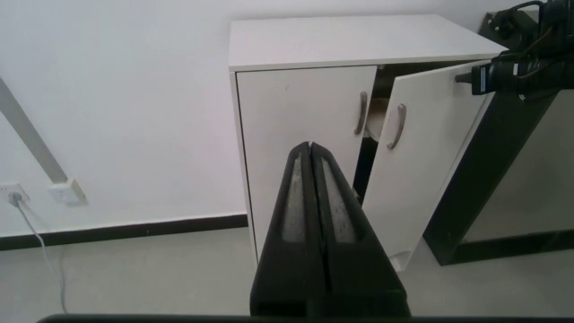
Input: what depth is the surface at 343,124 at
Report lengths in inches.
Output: 20.4 inches.
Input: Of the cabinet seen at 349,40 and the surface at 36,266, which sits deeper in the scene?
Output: The surface at 36,266.
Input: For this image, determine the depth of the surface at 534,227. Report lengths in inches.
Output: 34.9 inches.
